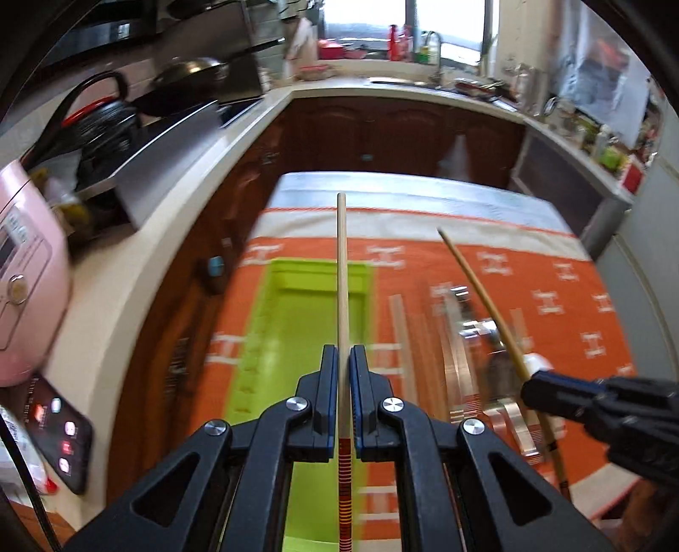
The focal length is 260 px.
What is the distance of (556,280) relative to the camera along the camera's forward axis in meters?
0.330

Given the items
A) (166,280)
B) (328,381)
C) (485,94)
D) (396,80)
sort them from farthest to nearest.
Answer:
(396,80), (485,94), (166,280), (328,381)

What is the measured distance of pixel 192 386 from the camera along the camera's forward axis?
357 mm

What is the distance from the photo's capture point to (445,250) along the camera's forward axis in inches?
14.45

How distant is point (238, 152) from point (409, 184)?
0.361 m

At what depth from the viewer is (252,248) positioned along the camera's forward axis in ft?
1.229

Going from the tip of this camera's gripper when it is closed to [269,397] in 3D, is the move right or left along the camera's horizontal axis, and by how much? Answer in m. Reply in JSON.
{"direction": "left", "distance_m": 0.069}

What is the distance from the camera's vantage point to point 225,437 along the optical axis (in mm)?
64

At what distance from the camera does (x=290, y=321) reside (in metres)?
0.296

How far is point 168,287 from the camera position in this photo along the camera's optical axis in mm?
307

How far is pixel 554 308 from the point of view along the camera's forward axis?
29.8 cm

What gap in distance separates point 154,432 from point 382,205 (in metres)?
0.506

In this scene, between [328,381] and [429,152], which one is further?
[429,152]

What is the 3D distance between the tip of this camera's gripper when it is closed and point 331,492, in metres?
0.160

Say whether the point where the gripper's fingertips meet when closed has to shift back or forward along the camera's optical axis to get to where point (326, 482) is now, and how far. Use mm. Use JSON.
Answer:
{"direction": "forward", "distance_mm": 60}

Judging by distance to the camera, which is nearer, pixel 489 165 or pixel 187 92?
pixel 187 92

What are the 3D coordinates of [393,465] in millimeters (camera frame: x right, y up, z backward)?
(52, -165, -201)

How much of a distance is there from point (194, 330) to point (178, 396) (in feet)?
0.376

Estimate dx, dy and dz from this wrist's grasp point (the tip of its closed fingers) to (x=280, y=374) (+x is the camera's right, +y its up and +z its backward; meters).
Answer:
(-0.059, -0.055, -0.126)

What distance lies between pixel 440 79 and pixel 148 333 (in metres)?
1.665

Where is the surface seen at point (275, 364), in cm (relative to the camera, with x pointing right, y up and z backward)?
(-6.6, -8.0, -26.3)

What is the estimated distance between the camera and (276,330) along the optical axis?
28.8 cm

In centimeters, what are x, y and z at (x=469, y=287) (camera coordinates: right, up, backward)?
(17.9, 0.1, -32.5)

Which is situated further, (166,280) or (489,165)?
(489,165)

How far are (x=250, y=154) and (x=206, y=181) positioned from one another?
0.276 meters

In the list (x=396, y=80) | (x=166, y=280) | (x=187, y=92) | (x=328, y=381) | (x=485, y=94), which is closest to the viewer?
(x=328, y=381)

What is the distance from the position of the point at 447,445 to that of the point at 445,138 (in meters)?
1.241
